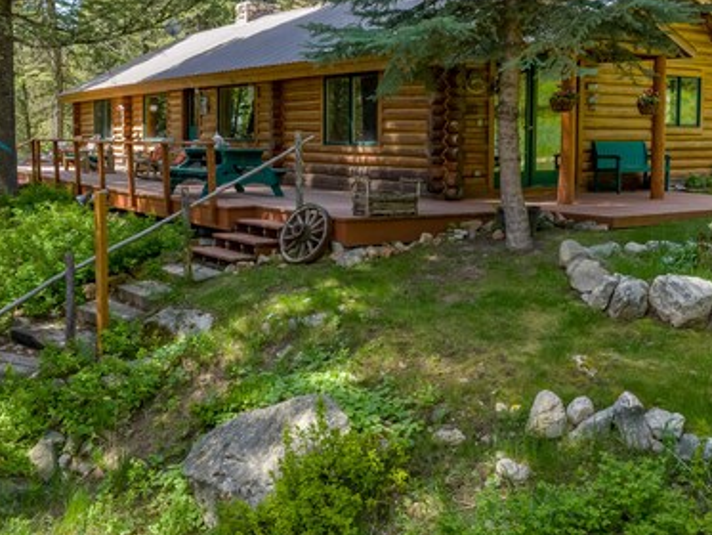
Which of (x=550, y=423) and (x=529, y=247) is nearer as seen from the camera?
(x=550, y=423)

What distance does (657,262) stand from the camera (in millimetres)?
6821

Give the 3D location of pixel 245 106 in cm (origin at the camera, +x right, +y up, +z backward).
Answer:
(-231, 336, -1445)

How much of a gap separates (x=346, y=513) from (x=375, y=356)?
1.68 meters

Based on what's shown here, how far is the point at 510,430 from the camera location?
500 cm

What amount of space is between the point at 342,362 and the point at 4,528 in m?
2.77

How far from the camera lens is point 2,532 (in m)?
5.01

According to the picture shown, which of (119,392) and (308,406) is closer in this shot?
(308,406)

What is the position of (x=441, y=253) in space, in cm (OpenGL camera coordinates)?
(92, 18, -795)

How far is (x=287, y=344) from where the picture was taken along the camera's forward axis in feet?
21.5

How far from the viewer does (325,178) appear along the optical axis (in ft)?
41.1

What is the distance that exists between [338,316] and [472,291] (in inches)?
50.6

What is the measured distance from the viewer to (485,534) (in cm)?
413

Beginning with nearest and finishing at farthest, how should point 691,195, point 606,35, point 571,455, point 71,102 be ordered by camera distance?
1. point 571,455
2. point 606,35
3. point 691,195
4. point 71,102

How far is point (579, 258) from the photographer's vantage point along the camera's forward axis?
277 inches

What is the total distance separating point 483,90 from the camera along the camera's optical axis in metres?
10.4

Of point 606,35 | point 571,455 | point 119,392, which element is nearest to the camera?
point 571,455

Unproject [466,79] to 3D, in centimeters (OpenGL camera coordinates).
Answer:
(158, 272, -1025)

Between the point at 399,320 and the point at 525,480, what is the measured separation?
2069 millimetres

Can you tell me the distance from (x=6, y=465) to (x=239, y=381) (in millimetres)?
1948

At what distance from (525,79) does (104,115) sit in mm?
14309

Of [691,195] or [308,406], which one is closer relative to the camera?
[308,406]

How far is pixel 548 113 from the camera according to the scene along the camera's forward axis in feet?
36.1
